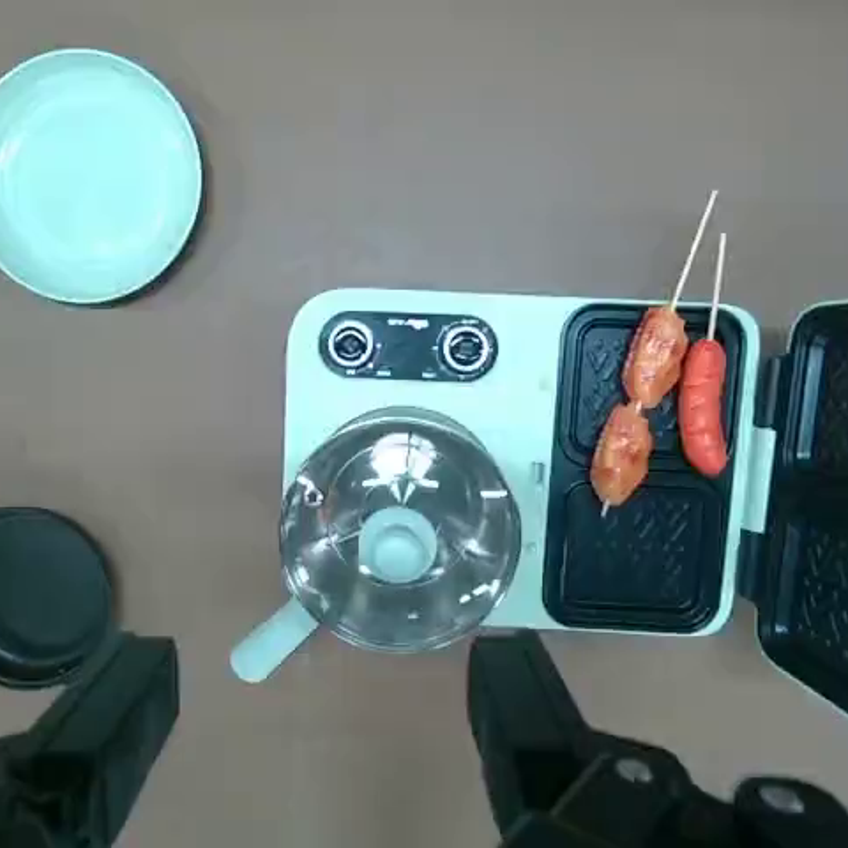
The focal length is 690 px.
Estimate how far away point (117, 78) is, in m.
0.55
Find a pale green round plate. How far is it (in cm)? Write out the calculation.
Position in the image: (80, 158)
Opposite edges: (82, 50), (82, 302)
Apparent size = 302 - 50 = 252 px
True size ≈ 20.1 cm
Depth = focal length · true size / apparent size = 690 · 20.1 / 252 = 55.0 cm
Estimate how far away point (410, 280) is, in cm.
56.7
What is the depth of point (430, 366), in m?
0.52
